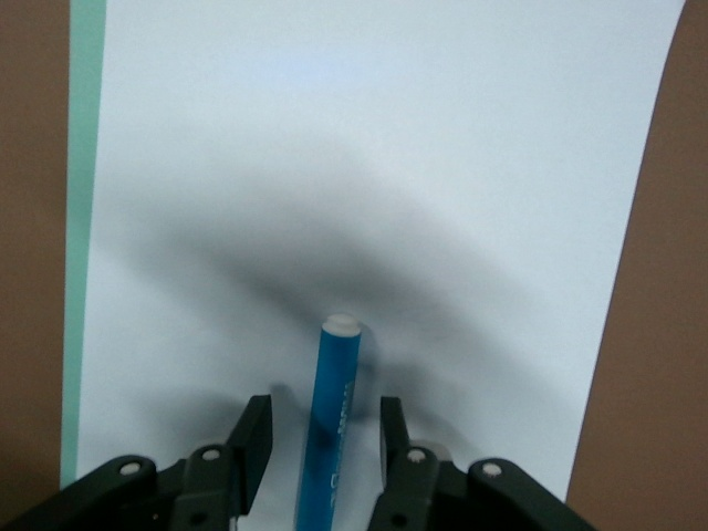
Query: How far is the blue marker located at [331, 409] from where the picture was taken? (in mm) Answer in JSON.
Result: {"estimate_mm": 166}
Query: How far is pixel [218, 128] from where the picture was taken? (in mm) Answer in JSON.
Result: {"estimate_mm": 165}
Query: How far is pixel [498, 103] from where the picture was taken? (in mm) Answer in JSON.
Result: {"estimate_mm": 164}
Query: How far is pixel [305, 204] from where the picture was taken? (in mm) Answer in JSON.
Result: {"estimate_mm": 169}
